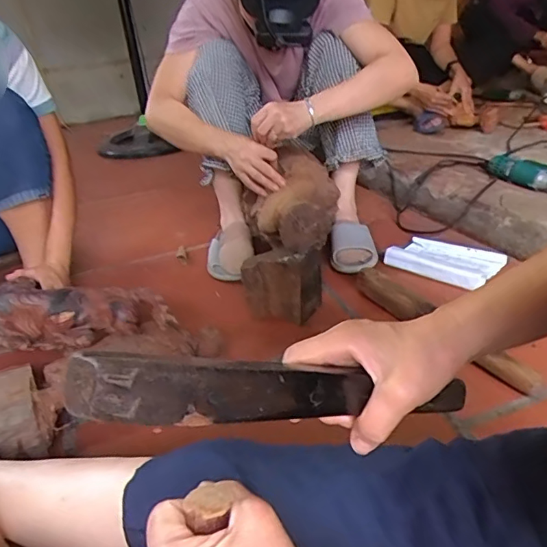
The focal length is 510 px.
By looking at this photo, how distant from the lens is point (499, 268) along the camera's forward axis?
1049 mm

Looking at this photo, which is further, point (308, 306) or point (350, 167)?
point (350, 167)

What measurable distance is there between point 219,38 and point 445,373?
3.175 ft

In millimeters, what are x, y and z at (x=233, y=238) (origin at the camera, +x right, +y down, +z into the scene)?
(-88, -76, 1117)

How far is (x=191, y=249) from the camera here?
1.26 meters

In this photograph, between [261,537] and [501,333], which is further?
[501,333]

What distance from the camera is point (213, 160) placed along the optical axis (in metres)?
1.08

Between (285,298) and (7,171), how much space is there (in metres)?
0.59

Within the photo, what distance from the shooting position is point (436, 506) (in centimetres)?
37.2

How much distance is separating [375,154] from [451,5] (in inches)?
48.74

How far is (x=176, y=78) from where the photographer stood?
1144 mm

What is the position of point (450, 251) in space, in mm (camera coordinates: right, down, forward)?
(400, -49, 1148)

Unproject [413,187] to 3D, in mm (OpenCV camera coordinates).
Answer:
(380, -233, 1378)

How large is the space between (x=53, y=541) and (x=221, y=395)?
387 millimetres

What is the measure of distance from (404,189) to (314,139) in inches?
13.03

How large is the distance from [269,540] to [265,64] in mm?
1067

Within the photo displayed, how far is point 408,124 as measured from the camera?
6.788ft

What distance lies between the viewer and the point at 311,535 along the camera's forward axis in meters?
0.38

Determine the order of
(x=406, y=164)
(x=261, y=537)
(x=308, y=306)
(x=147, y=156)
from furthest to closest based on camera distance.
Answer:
(x=147, y=156)
(x=406, y=164)
(x=308, y=306)
(x=261, y=537)

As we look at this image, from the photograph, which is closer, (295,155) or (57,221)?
(57,221)

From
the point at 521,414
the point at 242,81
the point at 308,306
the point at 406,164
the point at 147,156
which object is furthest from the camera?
the point at 147,156

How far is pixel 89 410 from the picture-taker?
0.721 feet

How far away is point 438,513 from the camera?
0.37 m
